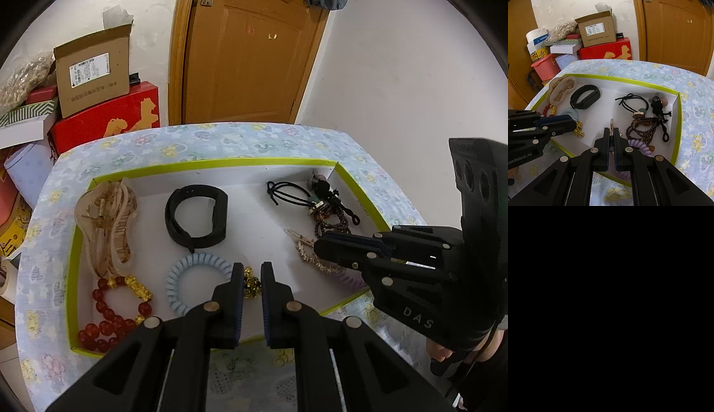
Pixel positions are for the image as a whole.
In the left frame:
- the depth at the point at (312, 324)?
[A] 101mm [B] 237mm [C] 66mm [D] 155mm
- C
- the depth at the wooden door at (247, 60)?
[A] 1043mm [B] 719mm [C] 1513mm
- B
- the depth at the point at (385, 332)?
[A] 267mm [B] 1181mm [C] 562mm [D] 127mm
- D
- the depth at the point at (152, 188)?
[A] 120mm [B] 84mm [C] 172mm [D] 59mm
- C
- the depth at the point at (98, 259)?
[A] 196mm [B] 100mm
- B
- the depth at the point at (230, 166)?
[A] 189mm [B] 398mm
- A
